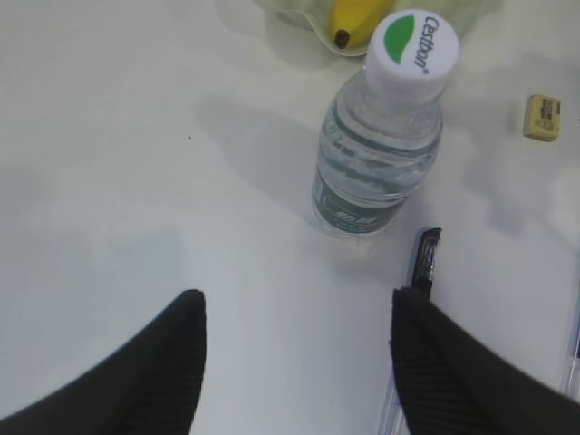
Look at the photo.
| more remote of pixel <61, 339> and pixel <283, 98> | pixel <283, 98> |
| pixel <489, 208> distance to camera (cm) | 32.8 |
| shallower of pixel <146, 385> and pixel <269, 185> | pixel <146, 385> |
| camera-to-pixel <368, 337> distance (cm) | 29.6 |
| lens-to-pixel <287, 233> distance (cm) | 31.9 |
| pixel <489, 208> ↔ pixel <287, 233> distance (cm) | 14.9 |
